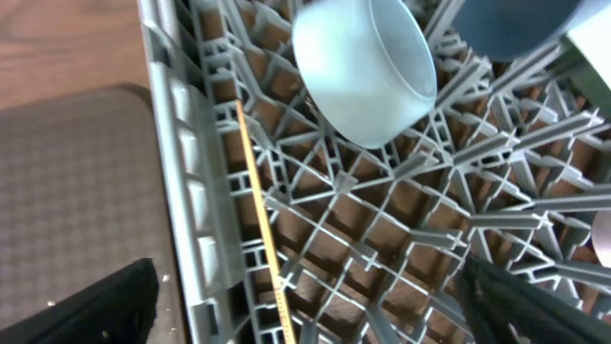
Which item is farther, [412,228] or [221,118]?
[221,118]

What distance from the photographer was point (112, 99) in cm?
30.7

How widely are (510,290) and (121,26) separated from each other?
400mm

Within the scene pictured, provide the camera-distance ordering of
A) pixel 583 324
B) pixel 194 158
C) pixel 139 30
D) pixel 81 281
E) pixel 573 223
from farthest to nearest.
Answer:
pixel 139 30, pixel 81 281, pixel 573 223, pixel 194 158, pixel 583 324

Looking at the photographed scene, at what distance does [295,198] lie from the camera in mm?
280

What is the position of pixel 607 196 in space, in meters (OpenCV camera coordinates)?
(0.198, 0.017, 0.200)

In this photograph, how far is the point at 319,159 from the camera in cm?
28.0

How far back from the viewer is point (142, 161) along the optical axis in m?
0.302

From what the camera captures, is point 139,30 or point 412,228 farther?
point 139,30

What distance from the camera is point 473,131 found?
27.6 cm

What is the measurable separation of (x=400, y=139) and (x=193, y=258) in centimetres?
20.1

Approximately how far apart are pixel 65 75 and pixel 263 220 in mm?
268

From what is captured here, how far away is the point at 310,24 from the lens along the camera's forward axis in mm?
194

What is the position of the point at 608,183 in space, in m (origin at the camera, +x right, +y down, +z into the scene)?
(0.250, 0.011, 0.251)

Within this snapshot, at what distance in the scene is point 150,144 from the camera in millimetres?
304

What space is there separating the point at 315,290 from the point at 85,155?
0.261 m

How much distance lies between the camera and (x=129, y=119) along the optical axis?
0.310 metres

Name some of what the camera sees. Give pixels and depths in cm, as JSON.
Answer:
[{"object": "thin wooden stick", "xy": [263, 229], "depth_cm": 26.2}, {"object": "mint bowl", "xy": [368, 71], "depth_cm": 18.6}]
